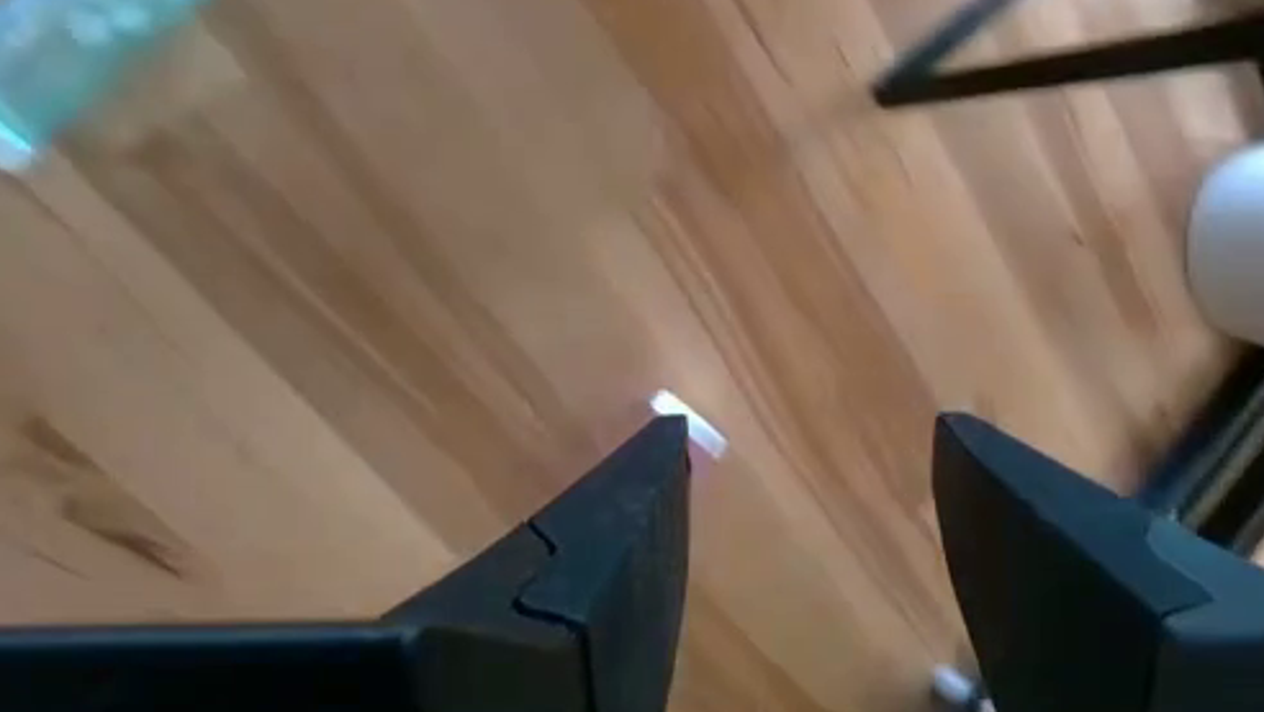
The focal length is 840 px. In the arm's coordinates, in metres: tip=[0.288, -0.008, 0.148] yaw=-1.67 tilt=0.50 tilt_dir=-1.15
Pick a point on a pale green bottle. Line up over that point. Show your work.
Pale green bottle: pixel (68, 16)
Spot straight below the gripper: (553, 307)
Error right in the picture ≈ -0.113 m
Error up in the picture ≈ 0.074 m
Picture right, in the arm's axes = (cos(yaw), sin(yaw)) = (cos(-1.67), sin(-1.67)) = (-0.099, -0.995)
Picture up, in the arm's axes = (-sin(yaw), cos(yaw)) = (0.995, -0.099)
Move = error right × picture right + error up × picture up = -0.113 × (-0.099, -0.995) + 0.074 × (0.995, -0.099) = (0.085, 0.105) m
Target = tip + move = (0.288, -0.008) + (0.085, 0.105) = (0.373, 0.097) m
Distance to move = √(0.085² + 0.105²) = 0.135 m
Lined up before moving (within 0.02 m)? 0.135 ≥ 0.02, so no
